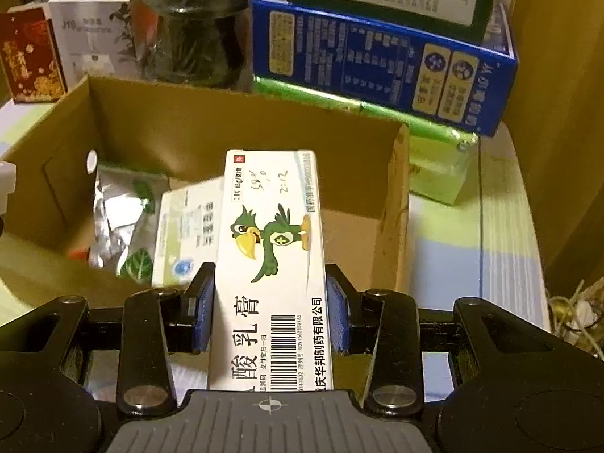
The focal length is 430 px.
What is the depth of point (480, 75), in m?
0.363
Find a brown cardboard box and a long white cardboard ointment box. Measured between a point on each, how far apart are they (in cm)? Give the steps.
Brown cardboard box: at (177, 131), depth ≈ 43.1 cm
Long white cardboard ointment box: at (269, 336), depth ≈ 11.6 cm
Gap across the image ≈ 13.0 cm
Depth gap = 43.1 − 11.6 = 31.5 cm
Straight-line distance = √(gap across the image² + depth gap²) = √(13.0² + 31.5²) = 34.1 cm
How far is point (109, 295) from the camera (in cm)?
25.6
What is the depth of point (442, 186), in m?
0.445
